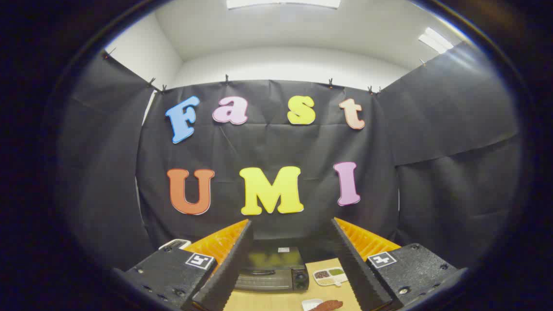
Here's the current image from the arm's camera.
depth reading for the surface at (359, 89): 45.8 inches
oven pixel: (271, 269)
